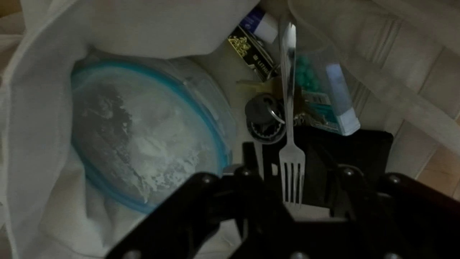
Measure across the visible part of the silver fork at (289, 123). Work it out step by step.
True size ≈ 18.2 cm
Opposite edges: (282, 16), (295, 203)
Size in pixels = sqrt((295 - 282)^2 + (203 - 16)^2) = 187 px
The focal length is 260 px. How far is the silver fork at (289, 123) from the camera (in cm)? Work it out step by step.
Distance from the camera = focal length * true size / size in pixels = 260 * 18.2 / 187 = 25.3 cm
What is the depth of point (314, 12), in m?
0.203
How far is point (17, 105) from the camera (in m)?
0.130
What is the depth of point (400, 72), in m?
0.207
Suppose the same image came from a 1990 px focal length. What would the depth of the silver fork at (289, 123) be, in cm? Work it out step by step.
Distance from the camera = focal length * true size / size in pixels = 1990 * 18.2 / 187 = 193.7 cm
